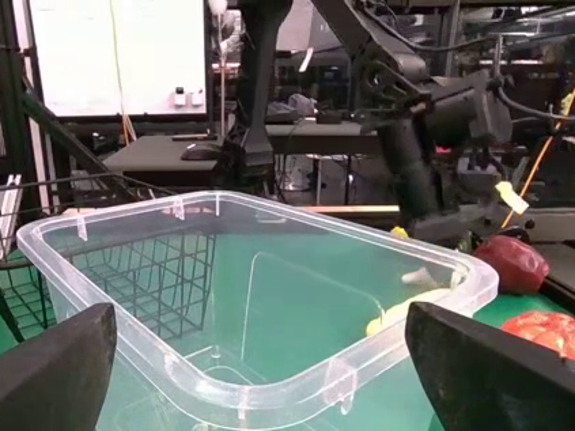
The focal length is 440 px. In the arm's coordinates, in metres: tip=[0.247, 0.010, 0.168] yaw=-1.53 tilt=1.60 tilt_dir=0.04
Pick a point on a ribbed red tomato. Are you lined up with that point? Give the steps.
Ribbed red tomato: pixel (574, 337)
Where the gripper would land if it went straight down: below the image
Offset right in the image ≈ 0.254 m
Offset up in the image ≈ 0.195 m
Image right, in the arm's axes = (cos(yaw), sin(yaw)) = (cos(-1.53), sin(-1.53)) = (0.041, -0.999)
Image up, in the arm's axes = (-sin(yaw), cos(yaw)) = (0.999, 0.041)
Move = offset right · image right + offset up · image up = 0.254 · (0.041, -0.999) + 0.195 · (0.999, 0.041) = (0.205, -0.246) m
New position = tip + move = (0.247, 0.010) + (0.205, -0.246) = (0.452, -0.236) m
Distance to move = √(0.205² + (-0.246)²) = 0.320 m
Lined up (within 0.02 m)? 0.320 ≥ 0.02, so no
